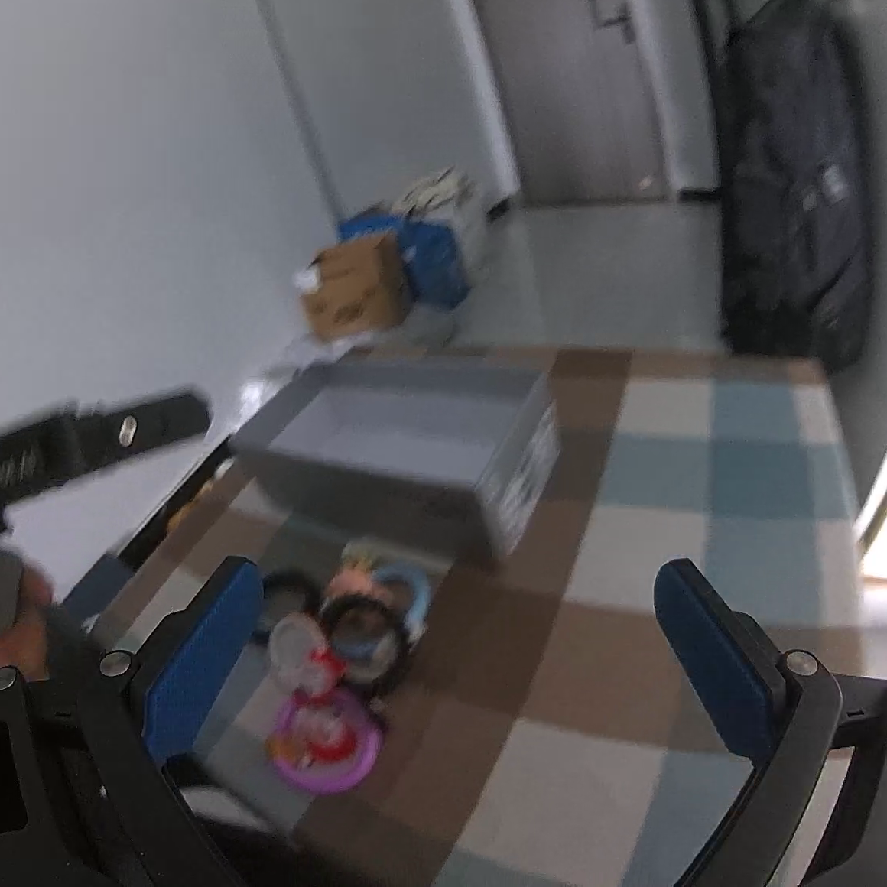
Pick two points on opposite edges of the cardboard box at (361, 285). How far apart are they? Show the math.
True size ≈ 29.1 cm
Endpoints: (301, 300), (404, 275)
Size in pixels = √((404 − 301)² + (300 − 275)²) = 106 px
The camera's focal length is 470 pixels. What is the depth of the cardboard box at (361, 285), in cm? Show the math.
Distance = focal length × true size / size in pixels = 470 × 29.1 / 106 = 129.0 cm
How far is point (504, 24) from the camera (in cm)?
180.4
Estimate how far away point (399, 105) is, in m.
1.58
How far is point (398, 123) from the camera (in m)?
1.59
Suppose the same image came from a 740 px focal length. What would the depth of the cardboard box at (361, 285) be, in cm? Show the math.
Distance = focal length × true size / size in pixels = 740 × 29.1 / 106 = 203.2 cm
